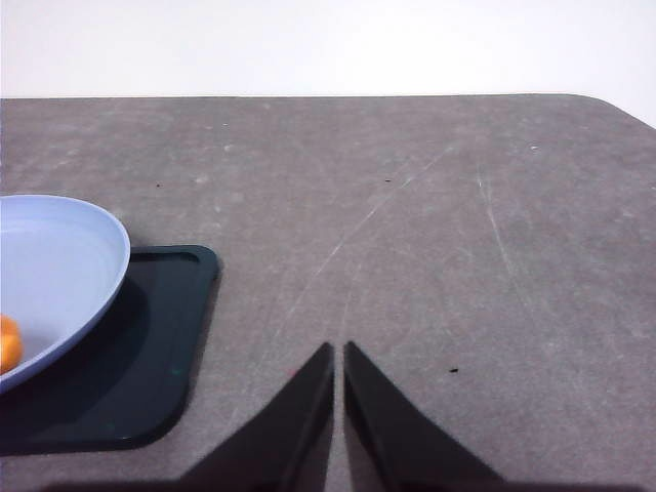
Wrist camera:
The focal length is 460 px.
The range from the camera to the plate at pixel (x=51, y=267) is 32.7 centimeters.
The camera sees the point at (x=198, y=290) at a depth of 31.0 centimeters.
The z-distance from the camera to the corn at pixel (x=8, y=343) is 23.2 centimeters.
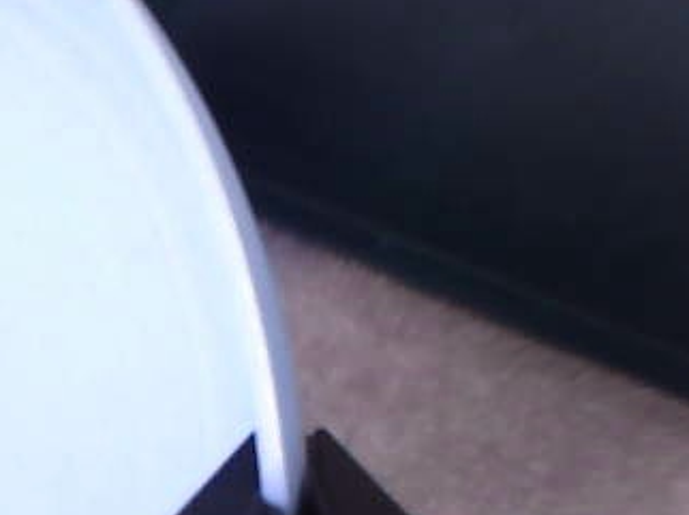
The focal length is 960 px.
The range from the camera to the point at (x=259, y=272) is 10.1 centimeters.
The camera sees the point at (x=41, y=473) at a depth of 15.0 centimeters.
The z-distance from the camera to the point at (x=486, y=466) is 26.4 centimeters.
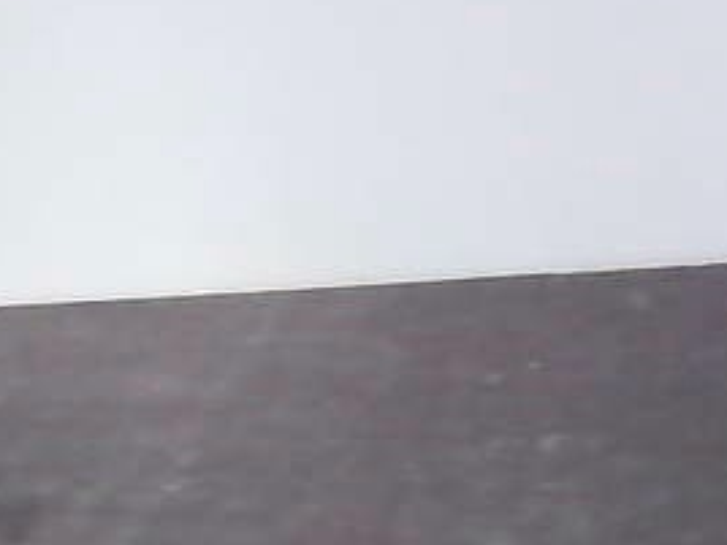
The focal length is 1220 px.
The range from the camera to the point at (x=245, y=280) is 75.9 centimeters.
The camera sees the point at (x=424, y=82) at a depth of 69.2 centimeters.
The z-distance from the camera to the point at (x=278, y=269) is 75.3 centimeters.
